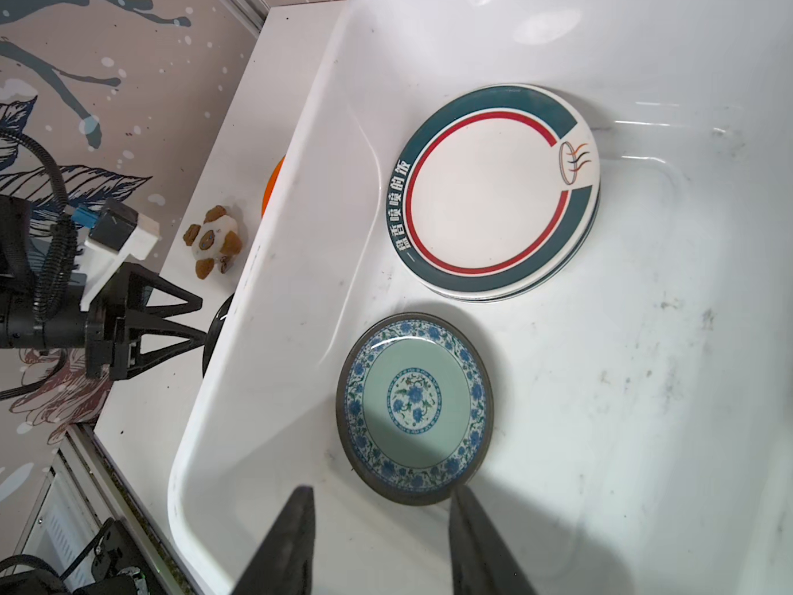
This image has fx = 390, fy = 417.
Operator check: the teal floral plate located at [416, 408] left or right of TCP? Right
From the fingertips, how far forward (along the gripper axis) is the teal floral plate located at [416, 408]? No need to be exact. 0.20 m
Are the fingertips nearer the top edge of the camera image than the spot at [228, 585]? Yes
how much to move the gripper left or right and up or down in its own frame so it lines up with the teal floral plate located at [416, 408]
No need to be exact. 0.04 m to the right, then 0.16 m down
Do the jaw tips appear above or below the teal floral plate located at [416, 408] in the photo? Below
